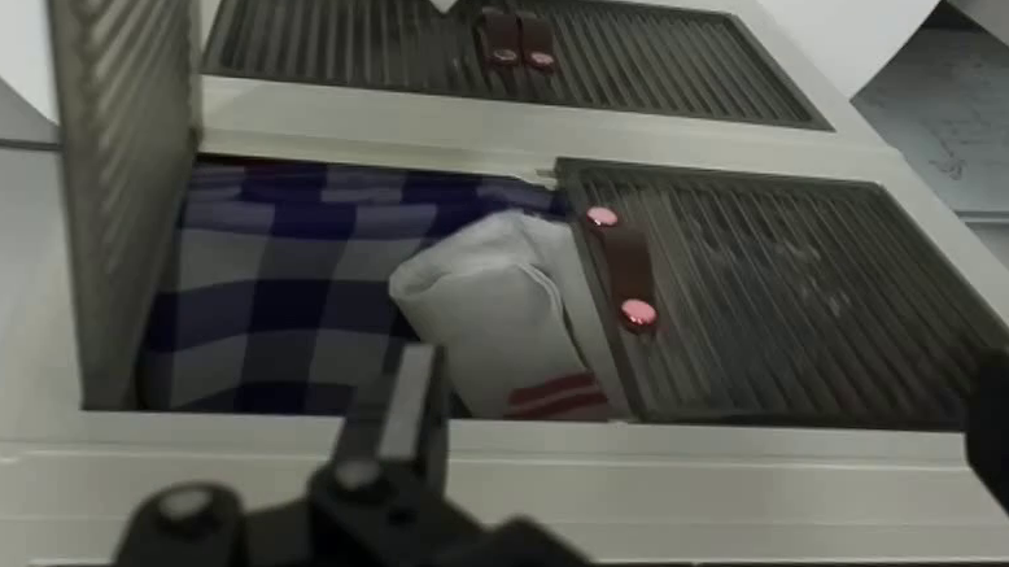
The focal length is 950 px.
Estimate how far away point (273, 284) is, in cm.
51.0
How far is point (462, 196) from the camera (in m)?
0.51
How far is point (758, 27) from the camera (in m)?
0.74
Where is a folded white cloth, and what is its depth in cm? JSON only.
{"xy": [501, 308], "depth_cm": 51.5}
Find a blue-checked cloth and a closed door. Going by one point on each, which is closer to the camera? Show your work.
Blue-checked cloth: at (278, 280), depth ≈ 51.0 cm
Closed door: at (783, 286), depth ≈ 46.1 cm
Compare the depths: 46.1 < 51.0
Closer to the camera: closed door
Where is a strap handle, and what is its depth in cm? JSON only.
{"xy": [629, 264], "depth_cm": 45.6}
